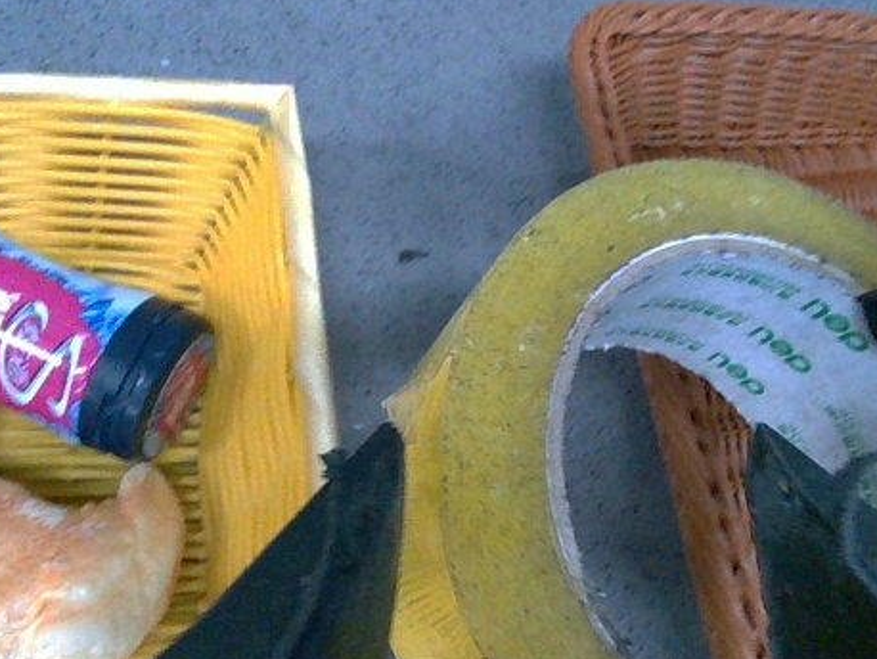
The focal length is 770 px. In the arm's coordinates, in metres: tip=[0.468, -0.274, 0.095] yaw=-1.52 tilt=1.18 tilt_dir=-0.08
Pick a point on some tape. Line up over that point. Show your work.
Tape: at (715, 267)
Where the gripper would land: (563, 460)
Error right in the image ≈ 0.033 m
Error up in the image ≈ 0.044 m
Image right, in the arm's axes = (cos(yaw), sin(yaw)) = (cos(-1.52), sin(-1.52)) = (0.051, -0.999)
Image up, in the arm's axes = (-sin(yaw), cos(yaw)) = (0.999, 0.051)
Move = error right · image right + error up · image up = 0.033 · (0.051, -0.999) + 0.044 · (0.999, 0.051) = (0.046, -0.031) m
Target = tip + move = (0.468, -0.274) + (0.046, -0.031) = (0.514, -0.305) m
Length of the move = √(0.046² + (-0.031)²) = 0.055 m
Lined up before the move (within 0.02 m)? 0.055 ≥ 0.02, so no
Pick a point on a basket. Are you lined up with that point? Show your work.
Basket: at (161, 186)
Where the gripper would land: (563, 460)
Error right in the image ≈ -0.090 m
Error up in the image ≈ 0.140 m
Image right, in the arm's axes = (cos(yaw), sin(yaw)) = (cos(-1.52), sin(-1.52)) = (0.051, -0.999)
Image up, in the arm's axes = (-sin(yaw), cos(yaw)) = (0.999, 0.051)
Move = error right · image right + error up · image up = -0.090 · (0.051, -0.999) + 0.140 · (0.999, 0.051) = (0.135, 0.097) m
Target = tip + move = (0.468, -0.274) + (0.135, 0.097) = (0.603, -0.177) m
Length of the move = √(0.135² + 0.097²) = 0.166 m
Lined up (within 0.02 m)? 0.166 ≥ 0.02, so no
